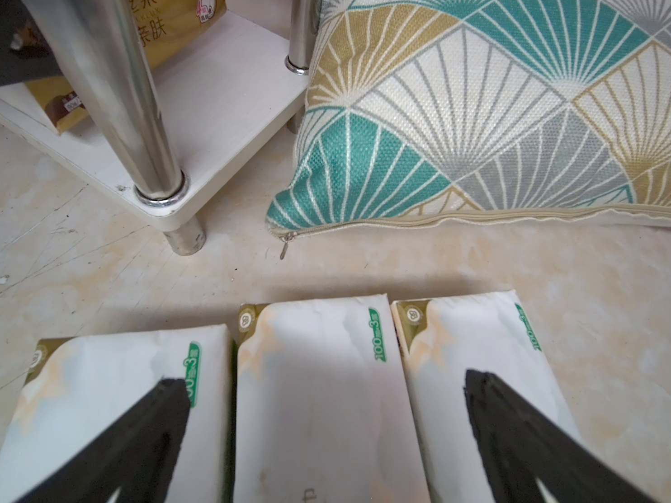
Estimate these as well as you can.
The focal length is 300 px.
In this wrist-cam shot, is the chrome leg near 141,125 on the left or the right side of the fingers? -> Left
Along the approach axis only, how far from the fingertips to the chrome leg near 141,125? A rough figure will do. Write numbers in words. -> Three inches
